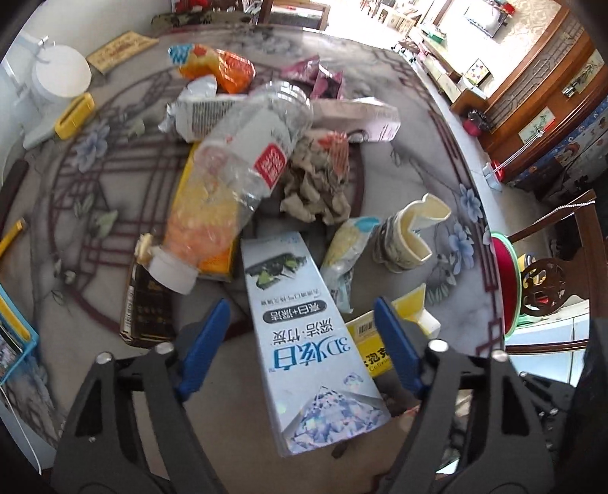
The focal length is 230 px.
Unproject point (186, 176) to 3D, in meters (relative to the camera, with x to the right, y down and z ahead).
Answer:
(-0.099, -0.053, 0.178)

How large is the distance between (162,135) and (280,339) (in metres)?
0.27

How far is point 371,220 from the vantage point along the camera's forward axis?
0.21 meters

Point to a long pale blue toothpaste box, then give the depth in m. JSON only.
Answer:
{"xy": [304, 334], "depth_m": 0.113}

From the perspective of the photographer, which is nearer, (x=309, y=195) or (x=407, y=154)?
(x=309, y=195)

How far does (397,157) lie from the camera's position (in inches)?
11.36

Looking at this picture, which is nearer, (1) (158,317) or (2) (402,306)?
(1) (158,317)

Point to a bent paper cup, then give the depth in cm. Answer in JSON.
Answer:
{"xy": [407, 239], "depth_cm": 15.8}

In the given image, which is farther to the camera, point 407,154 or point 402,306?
point 407,154

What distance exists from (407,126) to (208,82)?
0.993ft

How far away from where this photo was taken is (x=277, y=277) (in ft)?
0.48

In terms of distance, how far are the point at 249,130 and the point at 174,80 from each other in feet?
0.94

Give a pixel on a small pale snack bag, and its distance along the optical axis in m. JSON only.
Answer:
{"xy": [346, 255], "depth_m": 0.192}

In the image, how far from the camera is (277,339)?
0.11m

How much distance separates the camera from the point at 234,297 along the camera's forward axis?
19.0cm

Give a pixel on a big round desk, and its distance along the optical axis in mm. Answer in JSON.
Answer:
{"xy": [415, 171], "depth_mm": 288}

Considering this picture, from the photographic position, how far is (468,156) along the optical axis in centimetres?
161.8

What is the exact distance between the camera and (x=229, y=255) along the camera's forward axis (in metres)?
0.16

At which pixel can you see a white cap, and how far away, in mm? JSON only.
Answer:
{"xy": [173, 270], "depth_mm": 134}

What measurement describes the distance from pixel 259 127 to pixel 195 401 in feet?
0.73

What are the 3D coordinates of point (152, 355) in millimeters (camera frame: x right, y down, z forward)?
(-54, 43, 64)

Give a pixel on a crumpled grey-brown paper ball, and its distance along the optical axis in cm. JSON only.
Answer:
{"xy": [315, 186], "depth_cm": 18.8}

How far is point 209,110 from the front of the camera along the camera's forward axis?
6.56 inches
